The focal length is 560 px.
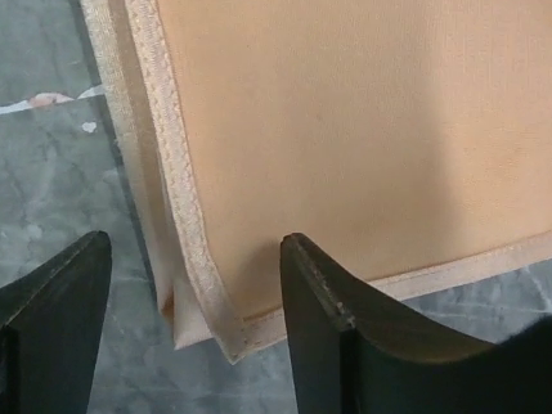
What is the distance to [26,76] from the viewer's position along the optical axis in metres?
0.131

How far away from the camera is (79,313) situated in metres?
0.112

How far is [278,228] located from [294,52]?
0.050m

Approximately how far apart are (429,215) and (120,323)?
0.099m

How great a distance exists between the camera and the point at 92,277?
12.6cm

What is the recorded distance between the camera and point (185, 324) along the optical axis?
0.503ft

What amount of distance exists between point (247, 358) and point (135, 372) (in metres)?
0.035

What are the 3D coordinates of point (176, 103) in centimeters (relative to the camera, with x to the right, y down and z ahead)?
(-2.5, -2.6, 13.8)

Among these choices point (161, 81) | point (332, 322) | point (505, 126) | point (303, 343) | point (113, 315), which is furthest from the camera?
point (505, 126)

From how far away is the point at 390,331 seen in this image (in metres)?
0.083

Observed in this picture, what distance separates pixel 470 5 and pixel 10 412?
15.8cm

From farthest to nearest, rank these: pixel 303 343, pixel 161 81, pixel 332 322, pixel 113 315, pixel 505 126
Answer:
pixel 505 126 → pixel 113 315 → pixel 161 81 → pixel 303 343 → pixel 332 322

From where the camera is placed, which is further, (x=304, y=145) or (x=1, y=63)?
(x=304, y=145)

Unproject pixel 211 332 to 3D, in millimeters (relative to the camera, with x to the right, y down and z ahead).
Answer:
(-18, 35, 156)

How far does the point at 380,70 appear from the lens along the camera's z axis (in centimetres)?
16.2

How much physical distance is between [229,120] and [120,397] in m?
0.089

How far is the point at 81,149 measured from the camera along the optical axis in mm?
141

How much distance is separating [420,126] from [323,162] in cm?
3.2

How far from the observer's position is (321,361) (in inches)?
3.66

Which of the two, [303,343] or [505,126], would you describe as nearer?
[303,343]

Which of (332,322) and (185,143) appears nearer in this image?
(332,322)

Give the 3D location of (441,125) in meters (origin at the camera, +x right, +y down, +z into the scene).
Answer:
(0.050, -0.025, 0.174)

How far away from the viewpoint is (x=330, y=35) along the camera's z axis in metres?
0.153
